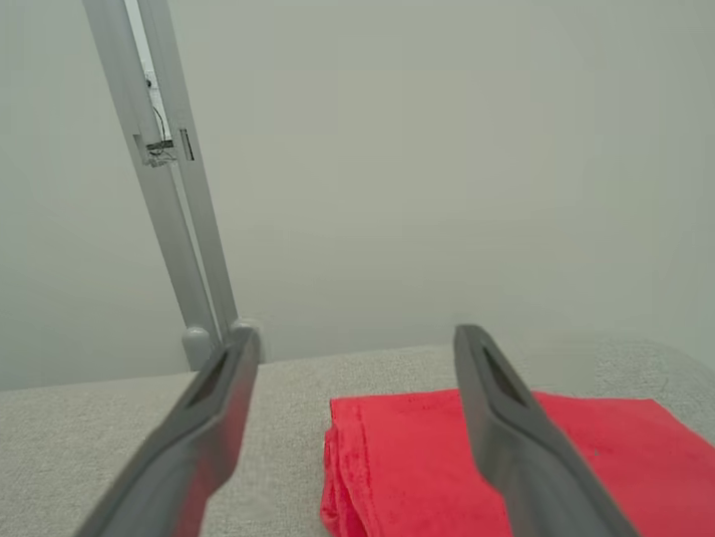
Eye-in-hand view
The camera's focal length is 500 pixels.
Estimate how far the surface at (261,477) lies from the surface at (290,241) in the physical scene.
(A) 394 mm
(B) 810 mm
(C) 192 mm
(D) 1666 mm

A

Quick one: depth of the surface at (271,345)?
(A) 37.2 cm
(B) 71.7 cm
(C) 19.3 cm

B

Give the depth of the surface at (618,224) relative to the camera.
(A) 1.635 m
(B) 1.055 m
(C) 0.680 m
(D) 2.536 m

C

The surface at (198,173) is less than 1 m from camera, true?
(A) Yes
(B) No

A

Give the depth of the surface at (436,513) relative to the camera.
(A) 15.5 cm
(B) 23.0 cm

B

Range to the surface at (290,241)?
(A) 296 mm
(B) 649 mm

B

